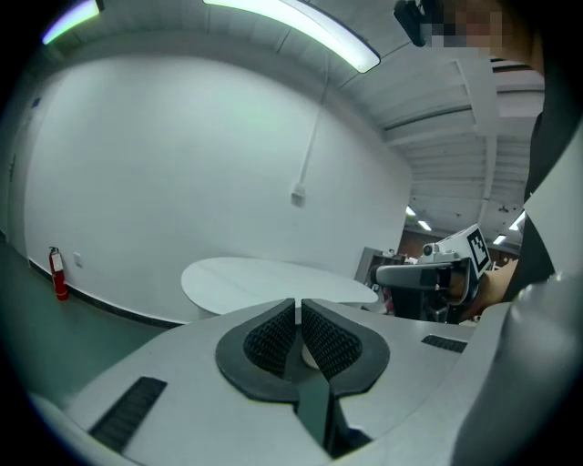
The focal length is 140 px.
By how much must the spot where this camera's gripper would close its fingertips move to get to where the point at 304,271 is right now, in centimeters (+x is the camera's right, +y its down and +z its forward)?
(6.4, 23.2, 88.3)

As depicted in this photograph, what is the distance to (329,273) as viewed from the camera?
3.577 feet

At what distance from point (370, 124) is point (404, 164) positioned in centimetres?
94.3

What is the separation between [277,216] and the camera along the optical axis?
98.2cm

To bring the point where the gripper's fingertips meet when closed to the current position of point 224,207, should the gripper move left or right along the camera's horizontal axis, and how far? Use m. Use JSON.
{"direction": "left", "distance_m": 0.459}

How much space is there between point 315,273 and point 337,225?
0.504 m

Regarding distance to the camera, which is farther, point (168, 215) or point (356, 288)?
point (356, 288)

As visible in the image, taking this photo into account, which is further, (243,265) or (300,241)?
(300,241)

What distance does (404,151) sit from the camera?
5.048 ft

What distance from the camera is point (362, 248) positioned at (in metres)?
1.468

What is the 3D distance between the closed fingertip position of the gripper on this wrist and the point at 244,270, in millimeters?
705

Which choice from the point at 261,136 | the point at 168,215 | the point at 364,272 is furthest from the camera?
the point at 364,272

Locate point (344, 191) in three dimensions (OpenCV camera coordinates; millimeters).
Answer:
(461, -386, 1204)

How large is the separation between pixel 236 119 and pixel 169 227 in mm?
822

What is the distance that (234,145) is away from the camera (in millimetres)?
764

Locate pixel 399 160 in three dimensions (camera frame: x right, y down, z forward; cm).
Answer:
(149.5, -104.2, 155.7)

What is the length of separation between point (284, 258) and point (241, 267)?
38.4 centimetres

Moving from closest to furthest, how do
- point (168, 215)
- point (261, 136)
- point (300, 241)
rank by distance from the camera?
point (168, 215) < point (261, 136) < point (300, 241)

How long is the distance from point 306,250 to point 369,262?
77.6 cm

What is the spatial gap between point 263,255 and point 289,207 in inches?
15.92

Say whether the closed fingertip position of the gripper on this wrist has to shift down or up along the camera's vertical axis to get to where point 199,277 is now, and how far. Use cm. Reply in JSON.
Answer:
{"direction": "down", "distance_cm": 13.9}

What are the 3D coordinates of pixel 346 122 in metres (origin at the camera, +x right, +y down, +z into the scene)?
(0.502, -1.080, 1.079)

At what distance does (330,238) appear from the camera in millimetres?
1229

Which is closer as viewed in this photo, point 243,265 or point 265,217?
point 243,265

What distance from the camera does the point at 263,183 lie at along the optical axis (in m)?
0.897

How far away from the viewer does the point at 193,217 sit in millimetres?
746

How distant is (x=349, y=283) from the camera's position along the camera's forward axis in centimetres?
95.3
